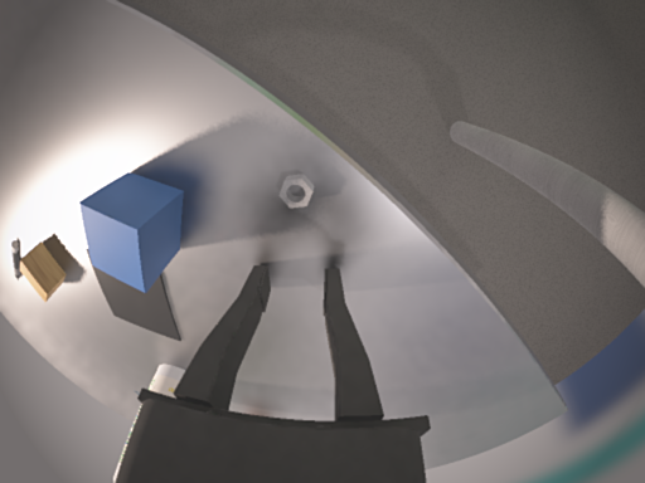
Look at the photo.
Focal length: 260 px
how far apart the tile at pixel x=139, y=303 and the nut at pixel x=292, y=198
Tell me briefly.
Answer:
Between the tile at pixel x=139, y=303 and the nut at pixel x=292, y=198, the distance is 16.1 cm.
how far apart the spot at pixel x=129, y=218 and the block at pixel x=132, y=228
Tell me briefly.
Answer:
Between the spot at pixel x=129, y=218 and the block at pixel x=132, y=228, the distance is 0.7 cm.
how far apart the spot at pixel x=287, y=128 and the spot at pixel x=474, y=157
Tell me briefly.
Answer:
Between the spot at pixel x=287, y=128 and the spot at pixel x=474, y=157, the distance is 104.8 cm.
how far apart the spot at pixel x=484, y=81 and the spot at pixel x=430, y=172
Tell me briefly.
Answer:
Between the spot at pixel x=484, y=81 and the spot at pixel x=430, y=172, the distance is 44.8 cm.
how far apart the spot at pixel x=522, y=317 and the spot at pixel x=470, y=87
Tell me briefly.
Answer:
Between the spot at pixel x=522, y=317 and the spot at pixel x=470, y=87, the distance is 154.8 cm.
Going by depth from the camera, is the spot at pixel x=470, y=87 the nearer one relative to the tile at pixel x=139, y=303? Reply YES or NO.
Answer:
NO.
